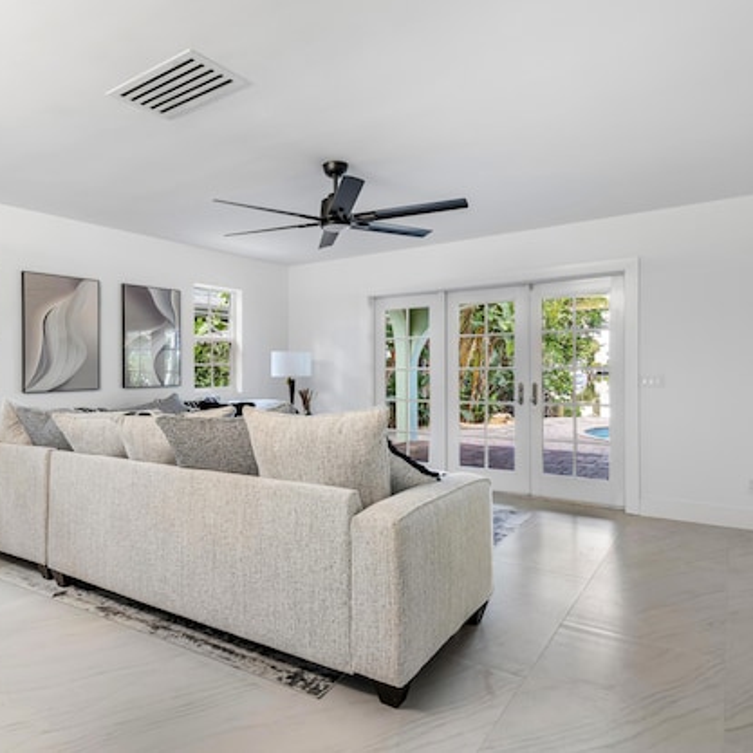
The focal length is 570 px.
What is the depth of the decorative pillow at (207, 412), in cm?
276.0
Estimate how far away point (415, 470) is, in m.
2.41
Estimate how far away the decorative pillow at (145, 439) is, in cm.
280.7
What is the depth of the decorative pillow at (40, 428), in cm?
344.7
